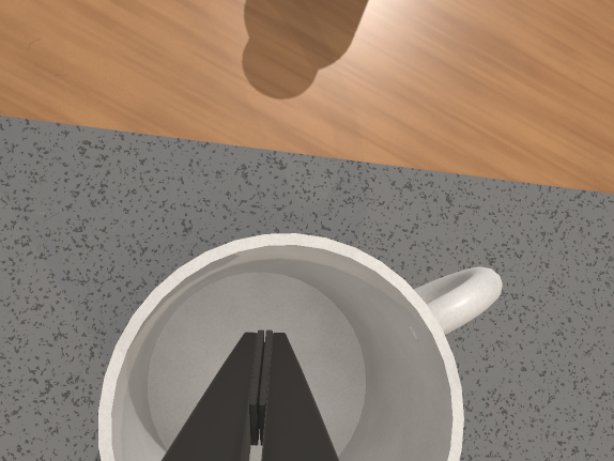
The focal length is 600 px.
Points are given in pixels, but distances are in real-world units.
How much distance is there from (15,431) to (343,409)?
0.402 ft

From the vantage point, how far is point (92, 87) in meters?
0.24

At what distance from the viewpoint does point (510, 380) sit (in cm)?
25.2

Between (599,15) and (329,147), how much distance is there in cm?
14.6

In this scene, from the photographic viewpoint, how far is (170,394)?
0.23 meters

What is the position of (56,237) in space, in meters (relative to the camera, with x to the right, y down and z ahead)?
(-0.097, 0.003, 0.231)

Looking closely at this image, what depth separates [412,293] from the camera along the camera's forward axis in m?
0.16

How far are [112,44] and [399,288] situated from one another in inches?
6.48

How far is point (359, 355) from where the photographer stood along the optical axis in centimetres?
23.9

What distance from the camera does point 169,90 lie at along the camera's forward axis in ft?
0.81

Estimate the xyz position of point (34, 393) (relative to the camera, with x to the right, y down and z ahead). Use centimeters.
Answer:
(-10.1, 6.0, 22.1)

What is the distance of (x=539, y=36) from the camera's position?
27.9cm

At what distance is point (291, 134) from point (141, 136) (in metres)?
0.06

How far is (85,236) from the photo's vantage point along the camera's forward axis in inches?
9.16
